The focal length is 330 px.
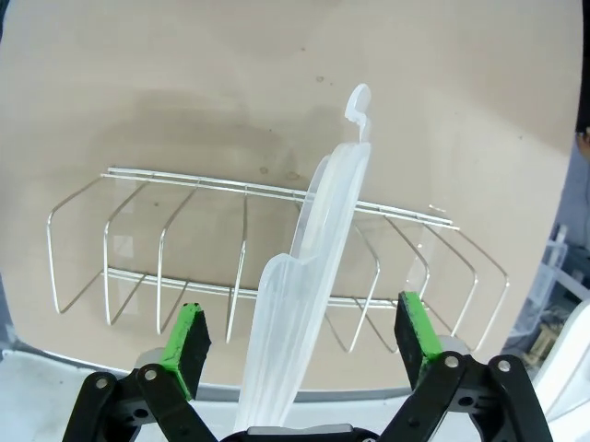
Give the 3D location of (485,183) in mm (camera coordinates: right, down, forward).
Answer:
(181, -42, 282)

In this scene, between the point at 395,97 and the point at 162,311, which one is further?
the point at 162,311

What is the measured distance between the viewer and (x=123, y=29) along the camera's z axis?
201mm

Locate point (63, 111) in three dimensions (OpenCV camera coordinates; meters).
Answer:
(-0.187, -0.094, 0.213)

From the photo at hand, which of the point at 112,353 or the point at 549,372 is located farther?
the point at 549,372

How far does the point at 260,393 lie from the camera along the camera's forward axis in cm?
10.6

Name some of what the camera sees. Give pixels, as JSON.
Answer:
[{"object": "spare clear lid", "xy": [323, 239]}, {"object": "wire rack", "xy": [167, 250]}]

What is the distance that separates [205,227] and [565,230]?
1.906 meters

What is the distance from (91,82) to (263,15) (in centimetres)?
14.2

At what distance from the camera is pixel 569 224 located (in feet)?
4.621

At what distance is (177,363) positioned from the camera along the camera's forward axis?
0.312 ft

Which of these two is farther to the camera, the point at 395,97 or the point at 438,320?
the point at 438,320

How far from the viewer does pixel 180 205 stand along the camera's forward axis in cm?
25.1

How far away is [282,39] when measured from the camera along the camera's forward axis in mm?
221

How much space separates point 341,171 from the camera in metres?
0.105

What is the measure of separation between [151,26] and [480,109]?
0.931 feet

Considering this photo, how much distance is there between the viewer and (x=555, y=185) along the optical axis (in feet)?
0.969

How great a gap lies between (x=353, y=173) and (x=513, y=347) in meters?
2.051
